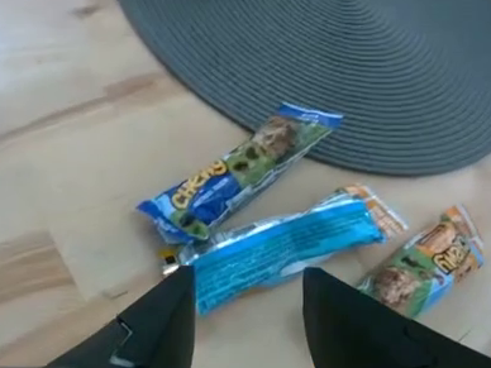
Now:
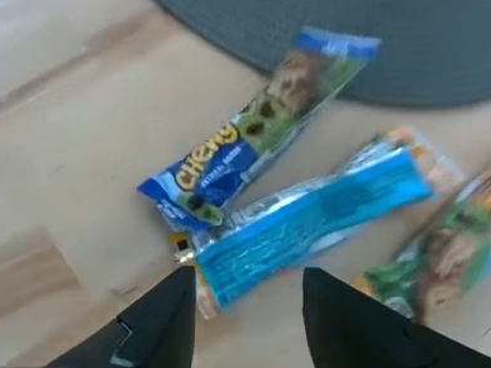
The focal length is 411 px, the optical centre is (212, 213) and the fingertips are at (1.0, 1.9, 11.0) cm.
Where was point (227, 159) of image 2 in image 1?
[216, 187]
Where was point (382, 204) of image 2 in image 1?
[341, 240]
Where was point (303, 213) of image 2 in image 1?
[275, 239]
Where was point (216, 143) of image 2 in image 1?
[208, 174]
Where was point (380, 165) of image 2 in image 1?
[340, 207]
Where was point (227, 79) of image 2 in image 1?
[218, 131]
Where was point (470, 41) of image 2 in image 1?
[412, 128]
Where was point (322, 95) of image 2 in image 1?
[295, 149]
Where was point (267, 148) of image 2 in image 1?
[249, 184]
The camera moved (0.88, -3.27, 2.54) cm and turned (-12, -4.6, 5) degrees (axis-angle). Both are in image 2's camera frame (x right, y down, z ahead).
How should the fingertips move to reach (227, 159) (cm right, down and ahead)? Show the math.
In image 1: (216, 187)
Lens distortion: small
Corrected for the turn = (216, 187) rotated by (12, 4.6, -5) degrees = (244, 96)
Disparity in y = 96 - 159 = -63 px
Pixels from centre = 96 - 213 = -117 px
Depth = (focal length × move down - pixels from centre × move ahead) / disparity = (411 × (-3.27) - (-117) × 2.54) / (-63) = (-1343.97 - (-297.18)) / (-63) = -1046.79 / (-63) = 16.6 cm
Right of the camera = (x - centre x) × depth / focal length = (227 - 212) × 16.6 / 411 = 0.6 cm
Down from the camera = (y - centre y) × depth / focal length = (159 - 213) × 16.6 / 411 = -2.2 cm
From the fingertips = (right, down, depth) - fingertips = (0.6, -2.2, 16.6) - (1.0, 1.9, 11.0) = (-0.4, -4.1, 5.6) cm
If I closed now, would that point be between the fingertips? no
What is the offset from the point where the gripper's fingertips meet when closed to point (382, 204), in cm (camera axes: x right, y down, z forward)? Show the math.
In image 1: (341, 240)
Lens distortion: small
Corrected for the turn = (341, 240) rotated by (12, 4.6, -5) degrees = (378, 140)
Disparity in y = 140 - 204 = -64 px
Pixels from centre = 140 - 213 = -73 px
Depth = (focal length × move down - pixels from centre × move ahead) / disparity = (411 × (-3.27) - (-73) × 2.54) / (-64) = (-1343.97 - (-185.42)) / (-64) = -1158.55 / (-64) = 18.1 cm
Right of the camera = (x - centre x) × depth / focal length = (382 - 212) × 18.1 / 411 = 7.5 cm
Down from the camera = (y - centre y) × depth / focal length = (204 - 213) × 18.1 / 411 = -0.4 cm
From the fingertips = (right, down, depth) - fingertips = (7.5, -0.4, 18.1) - (1.0, 1.9, 11.0) = (6.5, -2.3, 7.1) cm
If I closed now, would that point be between the fingertips? no
